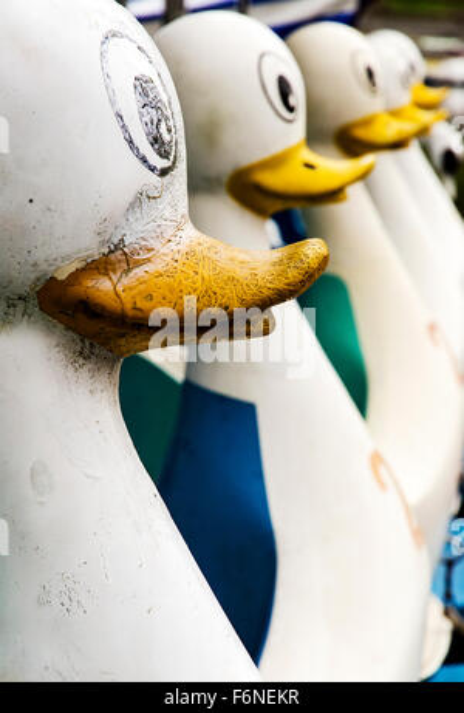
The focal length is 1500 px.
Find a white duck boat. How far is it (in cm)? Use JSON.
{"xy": [282, 412], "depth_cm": 245.8}
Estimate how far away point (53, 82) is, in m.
1.753
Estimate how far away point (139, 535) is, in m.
1.899
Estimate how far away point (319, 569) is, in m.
2.419
